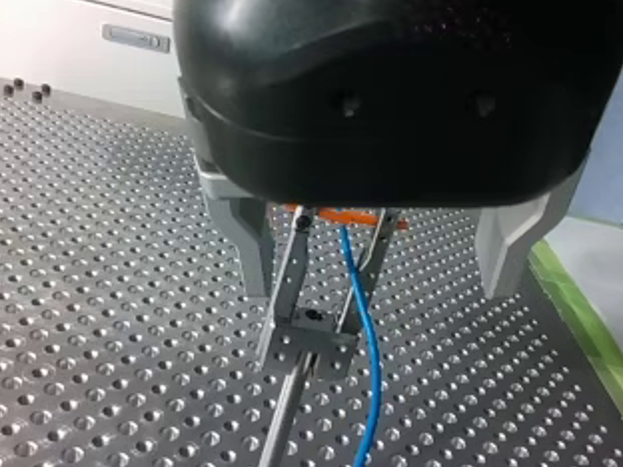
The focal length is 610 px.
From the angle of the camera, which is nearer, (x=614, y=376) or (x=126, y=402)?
(x=126, y=402)

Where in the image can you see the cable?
(364,320)

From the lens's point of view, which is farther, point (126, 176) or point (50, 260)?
point (126, 176)

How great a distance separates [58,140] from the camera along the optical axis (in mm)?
586

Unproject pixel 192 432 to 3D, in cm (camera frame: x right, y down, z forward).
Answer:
(-5.9, 10.0, 30.5)

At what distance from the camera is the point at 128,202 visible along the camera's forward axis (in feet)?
1.67

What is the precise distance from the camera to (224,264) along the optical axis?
456 mm

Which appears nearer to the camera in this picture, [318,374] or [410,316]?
[318,374]

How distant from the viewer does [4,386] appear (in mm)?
306

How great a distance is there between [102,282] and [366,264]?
26.7 cm

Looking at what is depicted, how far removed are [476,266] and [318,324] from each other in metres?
0.40

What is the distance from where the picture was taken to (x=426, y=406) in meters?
0.37

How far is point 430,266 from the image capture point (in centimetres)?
54.0

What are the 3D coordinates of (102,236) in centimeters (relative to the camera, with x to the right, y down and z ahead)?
(-15.3, 0.2, 45.2)

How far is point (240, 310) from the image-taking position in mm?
408

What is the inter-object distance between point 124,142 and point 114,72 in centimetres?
51.4

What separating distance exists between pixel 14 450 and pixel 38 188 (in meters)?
0.27

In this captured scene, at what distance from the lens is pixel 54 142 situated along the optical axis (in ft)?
1.91
